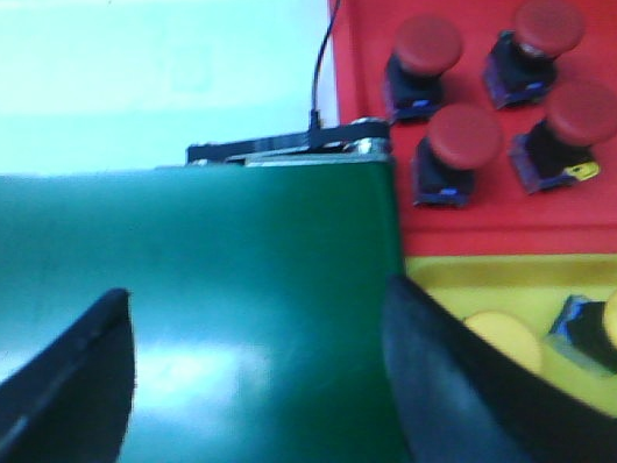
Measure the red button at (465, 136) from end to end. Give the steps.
Real size ≈ 3.5 cm
Edges: (465, 104), (465, 169)
Size in the image = 169 − 104 = 65 px
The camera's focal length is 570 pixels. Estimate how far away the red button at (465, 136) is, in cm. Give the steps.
Depth = focal length × real size ÷ size in the image = 570 × 3.5 ÷ 65 = 30.7 cm
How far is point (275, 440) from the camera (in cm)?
25.7
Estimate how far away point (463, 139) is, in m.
0.295
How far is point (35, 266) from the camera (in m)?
0.292
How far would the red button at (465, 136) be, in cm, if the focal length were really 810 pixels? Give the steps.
Depth = focal length × real size ÷ size in the image = 810 × 3.5 ÷ 65 = 43.6 cm
